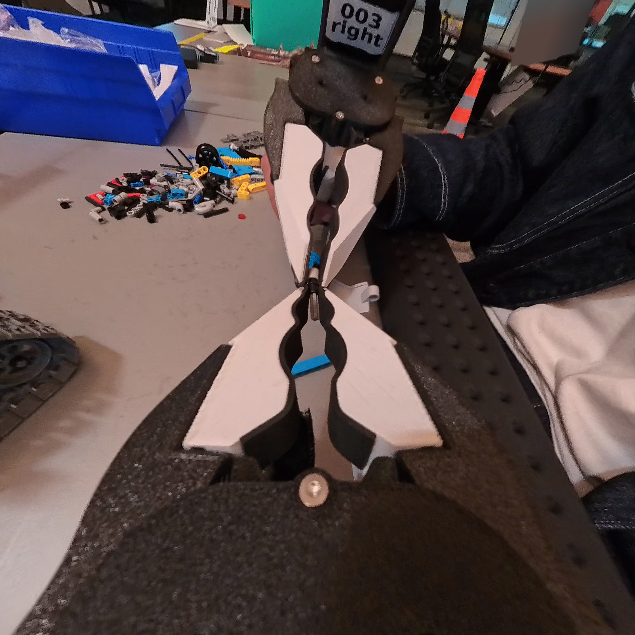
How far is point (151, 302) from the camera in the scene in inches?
9.00

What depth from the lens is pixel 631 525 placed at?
0.156 metres

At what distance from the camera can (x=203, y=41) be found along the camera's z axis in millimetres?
964

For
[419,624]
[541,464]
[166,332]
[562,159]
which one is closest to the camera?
[419,624]

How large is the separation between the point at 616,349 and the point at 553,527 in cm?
17.0

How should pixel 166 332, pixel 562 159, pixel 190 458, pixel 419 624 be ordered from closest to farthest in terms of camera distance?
pixel 419 624, pixel 190 458, pixel 166 332, pixel 562 159

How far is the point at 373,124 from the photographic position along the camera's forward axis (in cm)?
17.2

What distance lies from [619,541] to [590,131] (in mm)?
332

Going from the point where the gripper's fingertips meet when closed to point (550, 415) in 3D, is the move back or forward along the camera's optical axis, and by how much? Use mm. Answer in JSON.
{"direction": "forward", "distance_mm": 87}

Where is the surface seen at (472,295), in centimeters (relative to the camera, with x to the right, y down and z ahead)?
(15.2, -2.2, 26.2)

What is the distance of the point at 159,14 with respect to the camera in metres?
2.267

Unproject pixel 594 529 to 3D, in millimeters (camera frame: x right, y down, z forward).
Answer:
(155, 118, 149)

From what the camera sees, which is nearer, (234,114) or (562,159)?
(562,159)

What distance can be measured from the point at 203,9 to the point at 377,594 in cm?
379.8

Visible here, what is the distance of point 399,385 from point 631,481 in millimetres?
204

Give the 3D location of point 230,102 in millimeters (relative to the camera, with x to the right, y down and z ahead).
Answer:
(-190, -472, 584)

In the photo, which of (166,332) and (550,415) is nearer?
(166,332)

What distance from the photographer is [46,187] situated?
309 millimetres

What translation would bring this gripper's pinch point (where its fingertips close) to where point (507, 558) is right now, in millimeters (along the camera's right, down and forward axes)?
(31, 54, -109)

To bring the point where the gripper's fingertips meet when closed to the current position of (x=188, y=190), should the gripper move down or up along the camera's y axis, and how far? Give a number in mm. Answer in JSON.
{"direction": "up", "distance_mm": 141}

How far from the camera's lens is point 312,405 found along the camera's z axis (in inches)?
7.55

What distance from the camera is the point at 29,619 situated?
0.040 meters

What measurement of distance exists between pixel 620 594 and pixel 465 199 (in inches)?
12.81

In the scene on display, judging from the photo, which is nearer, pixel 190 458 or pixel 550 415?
pixel 190 458

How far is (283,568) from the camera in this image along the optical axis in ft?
0.138

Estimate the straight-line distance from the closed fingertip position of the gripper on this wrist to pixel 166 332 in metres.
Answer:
0.138

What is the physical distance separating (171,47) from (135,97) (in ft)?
0.677
